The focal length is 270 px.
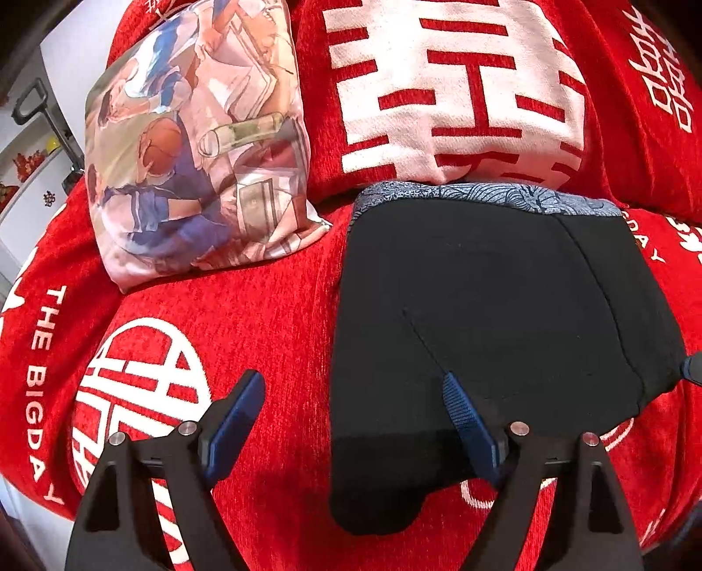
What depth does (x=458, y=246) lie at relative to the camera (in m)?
0.156

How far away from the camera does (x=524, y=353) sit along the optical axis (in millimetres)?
121

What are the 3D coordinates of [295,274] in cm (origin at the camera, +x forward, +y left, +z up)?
(26.4, 5.7, 2.5)

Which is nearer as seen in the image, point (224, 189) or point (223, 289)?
point (224, 189)

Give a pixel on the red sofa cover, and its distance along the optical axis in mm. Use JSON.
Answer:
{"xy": [263, 334], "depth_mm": 224}

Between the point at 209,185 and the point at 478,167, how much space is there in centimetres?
32.5

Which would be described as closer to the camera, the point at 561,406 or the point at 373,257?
the point at 561,406

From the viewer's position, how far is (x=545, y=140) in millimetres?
238

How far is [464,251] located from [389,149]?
7.12 inches

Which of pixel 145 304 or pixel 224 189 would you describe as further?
pixel 145 304

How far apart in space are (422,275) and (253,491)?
0.181 m

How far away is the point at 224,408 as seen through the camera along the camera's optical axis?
8.2 cm

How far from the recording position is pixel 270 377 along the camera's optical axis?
7.78 inches

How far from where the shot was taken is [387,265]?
6.08 inches

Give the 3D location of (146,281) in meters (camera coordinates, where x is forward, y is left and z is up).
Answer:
(0.301, 0.291, 0.027)

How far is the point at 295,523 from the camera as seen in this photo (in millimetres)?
129

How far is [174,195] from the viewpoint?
0.221m

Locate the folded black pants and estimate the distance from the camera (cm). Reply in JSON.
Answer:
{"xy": [483, 316], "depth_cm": 13.3}

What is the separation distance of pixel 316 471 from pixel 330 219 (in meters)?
0.261
